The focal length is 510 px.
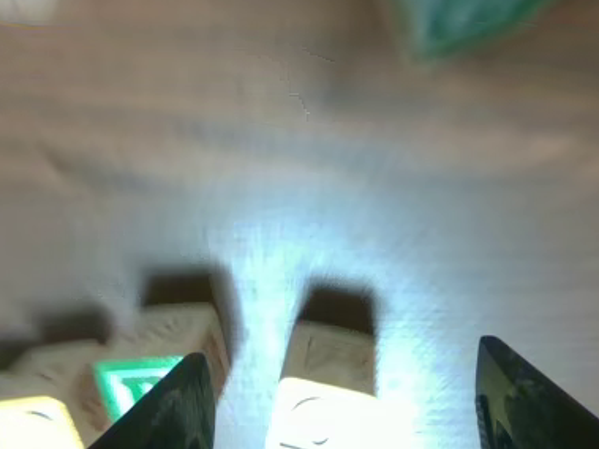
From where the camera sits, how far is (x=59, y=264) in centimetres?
18.7

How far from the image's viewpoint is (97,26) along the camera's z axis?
15.5 cm

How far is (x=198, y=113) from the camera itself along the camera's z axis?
160mm

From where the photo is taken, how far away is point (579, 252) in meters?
0.16

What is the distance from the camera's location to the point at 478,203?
15.8 centimetres

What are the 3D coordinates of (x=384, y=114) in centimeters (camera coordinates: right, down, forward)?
(2.6, -3.3, 15.2)

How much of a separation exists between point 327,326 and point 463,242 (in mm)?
55

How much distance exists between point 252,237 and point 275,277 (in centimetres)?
1.6

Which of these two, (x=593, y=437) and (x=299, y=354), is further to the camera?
(x=299, y=354)

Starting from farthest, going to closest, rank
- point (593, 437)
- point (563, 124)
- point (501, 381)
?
point (563, 124), point (501, 381), point (593, 437)

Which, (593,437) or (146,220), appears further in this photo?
(146,220)

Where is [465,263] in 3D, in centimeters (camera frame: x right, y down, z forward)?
(5.5, 1.3, 16.6)

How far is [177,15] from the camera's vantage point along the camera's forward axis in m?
0.15

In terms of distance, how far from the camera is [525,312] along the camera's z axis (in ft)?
0.55

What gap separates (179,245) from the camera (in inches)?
7.00

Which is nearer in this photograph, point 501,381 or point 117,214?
point 501,381

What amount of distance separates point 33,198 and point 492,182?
5.97 inches

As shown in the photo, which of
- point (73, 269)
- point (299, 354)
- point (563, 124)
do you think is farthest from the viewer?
point (73, 269)

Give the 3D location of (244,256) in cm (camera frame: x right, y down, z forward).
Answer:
(-1.8, 1.1, 17.6)

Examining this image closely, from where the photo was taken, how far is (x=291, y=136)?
0.16m

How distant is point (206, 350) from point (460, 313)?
0.280ft

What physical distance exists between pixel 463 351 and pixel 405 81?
0.311 ft

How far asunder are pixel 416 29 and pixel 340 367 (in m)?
0.10
